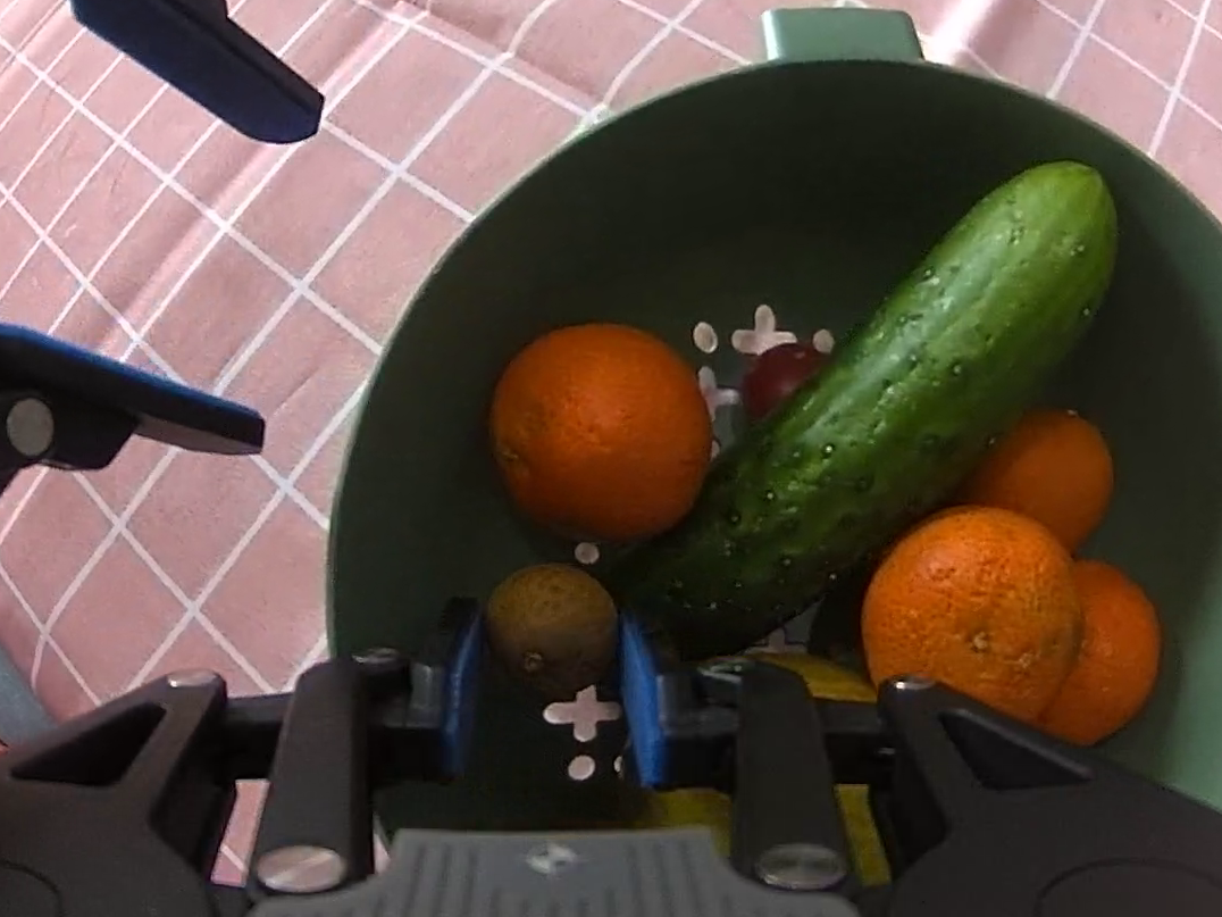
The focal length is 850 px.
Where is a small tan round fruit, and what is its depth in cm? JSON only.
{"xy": [551, 617], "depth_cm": 14.7}
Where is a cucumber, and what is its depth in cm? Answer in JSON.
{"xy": [872, 442], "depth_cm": 15.0}
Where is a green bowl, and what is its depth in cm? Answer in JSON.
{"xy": [796, 181], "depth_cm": 17.4}
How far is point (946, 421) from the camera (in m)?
0.144
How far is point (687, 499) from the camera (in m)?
0.161
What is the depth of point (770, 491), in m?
0.160
